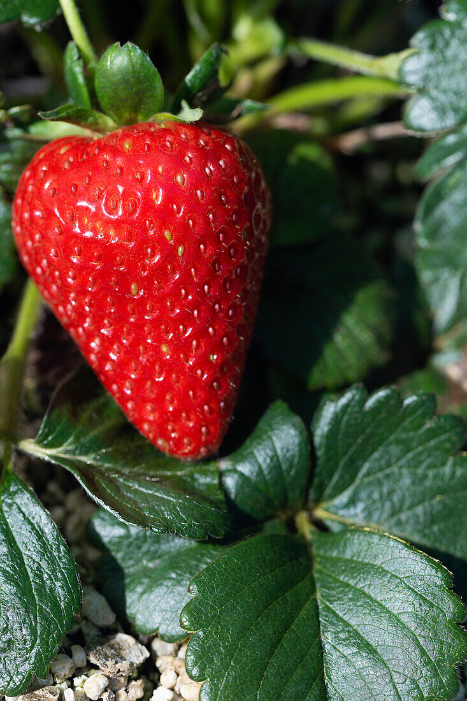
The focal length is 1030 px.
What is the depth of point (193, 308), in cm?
13.7
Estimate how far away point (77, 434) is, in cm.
14.5
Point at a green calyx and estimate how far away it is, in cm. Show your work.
Position in the image: (130, 95)
Opposite edges: (2, 112), (265, 106)
Span in pixels = √((265 - 2)² + (112 - 106)²) = 263 px
Physical span ≈ 3.5 cm
Depth = focal length · physical span / span in pixels = 1030 · 3.5 / 263 = 13.7 cm
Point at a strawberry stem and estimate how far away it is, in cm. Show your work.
Position in the image: (352, 58)
Opposite edges: (288, 47), (399, 68)
Span in pixels = √((399 - 288)² + (68 - 47)²) = 113 px
Physical span ≈ 1.9 cm
Depth = focal length · physical span / span in pixels = 1030 · 1.9 / 113 = 17.3 cm
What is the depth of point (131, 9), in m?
0.219
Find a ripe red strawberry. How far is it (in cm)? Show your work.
Position in the image: (153, 267)
Opposite edges: (116, 133), (201, 455)
Span in pixels = √((201 - 116)² + (455 - 133)²) = 333 px
Physical span ≈ 4.4 cm
Depth = focal length · physical span / span in pixels = 1030 · 4.4 / 333 = 13.6 cm
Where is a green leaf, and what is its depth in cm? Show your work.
Position in the image: (127, 464)
Opposite edges: (48, 408), (222, 533)
Span in pixels = √((222 - 48)² + (533 - 408)²) = 214 px
Physical span ≈ 3.0 cm
Depth = focal length · physical span / span in pixels = 1030 · 3.0 / 214 = 14.4 cm
